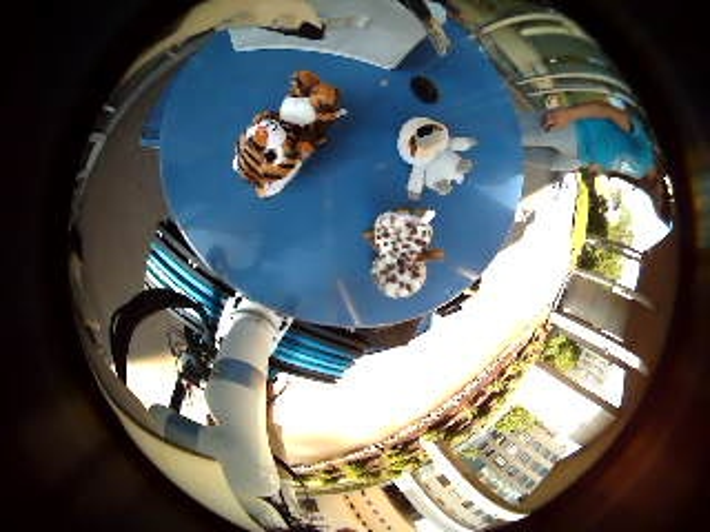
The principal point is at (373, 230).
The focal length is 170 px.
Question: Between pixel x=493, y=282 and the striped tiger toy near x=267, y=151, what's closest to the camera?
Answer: the striped tiger toy near x=267, y=151

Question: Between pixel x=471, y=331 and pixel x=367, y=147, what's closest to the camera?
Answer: pixel x=367, y=147

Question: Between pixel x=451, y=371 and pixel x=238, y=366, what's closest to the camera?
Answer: pixel x=238, y=366

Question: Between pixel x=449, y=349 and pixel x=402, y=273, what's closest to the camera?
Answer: pixel x=402, y=273

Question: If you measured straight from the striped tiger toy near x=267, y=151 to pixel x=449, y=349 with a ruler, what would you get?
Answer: 283.6 cm

